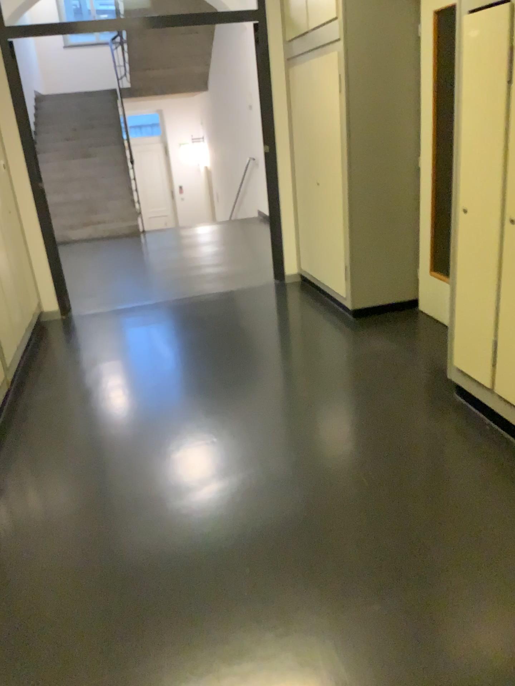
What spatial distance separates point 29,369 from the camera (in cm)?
388

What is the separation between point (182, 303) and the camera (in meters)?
4.99

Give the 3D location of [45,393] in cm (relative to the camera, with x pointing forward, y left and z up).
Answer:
(353, 129, -36)

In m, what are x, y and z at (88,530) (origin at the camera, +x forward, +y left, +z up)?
(2.26, 0.66, -0.77)

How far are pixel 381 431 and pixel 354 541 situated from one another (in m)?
0.78

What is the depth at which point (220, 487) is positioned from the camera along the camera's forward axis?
8.03 ft

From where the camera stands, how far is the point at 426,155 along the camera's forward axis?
381 cm

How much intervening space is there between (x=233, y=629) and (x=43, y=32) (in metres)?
4.31

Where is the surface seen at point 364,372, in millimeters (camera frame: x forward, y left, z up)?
(3410, -643, -219)

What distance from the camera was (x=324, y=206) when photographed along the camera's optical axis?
432 cm

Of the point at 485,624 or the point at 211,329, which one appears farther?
the point at 211,329

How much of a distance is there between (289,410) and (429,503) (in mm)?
991

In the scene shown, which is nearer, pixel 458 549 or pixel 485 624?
pixel 485 624

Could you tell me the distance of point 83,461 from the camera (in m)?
2.75

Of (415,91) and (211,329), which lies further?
(211,329)

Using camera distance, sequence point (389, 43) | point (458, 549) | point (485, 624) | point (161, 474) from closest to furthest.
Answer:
point (485, 624), point (458, 549), point (161, 474), point (389, 43)

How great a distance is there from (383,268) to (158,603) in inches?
114

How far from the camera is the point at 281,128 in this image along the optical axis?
16.1ft

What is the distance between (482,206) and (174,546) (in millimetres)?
1848

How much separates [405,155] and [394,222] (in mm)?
450

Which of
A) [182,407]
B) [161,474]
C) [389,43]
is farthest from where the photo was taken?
[389,43]

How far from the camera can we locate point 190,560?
2059 millimetres

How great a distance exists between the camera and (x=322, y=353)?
3.71 m
